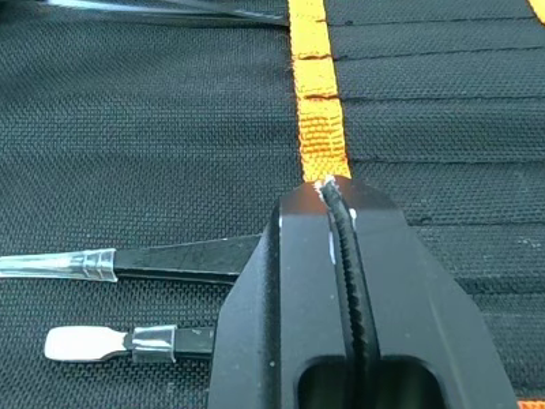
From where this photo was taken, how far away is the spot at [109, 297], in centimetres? I'd estimate 10.6 cm.
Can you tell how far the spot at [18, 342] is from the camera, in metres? Around 0.103 m.
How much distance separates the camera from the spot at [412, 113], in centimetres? Maybe 12.1 cm.
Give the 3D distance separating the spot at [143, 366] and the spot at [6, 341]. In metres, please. 0.028 m or so.
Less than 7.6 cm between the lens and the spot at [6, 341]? No.
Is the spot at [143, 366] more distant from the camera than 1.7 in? Yes.
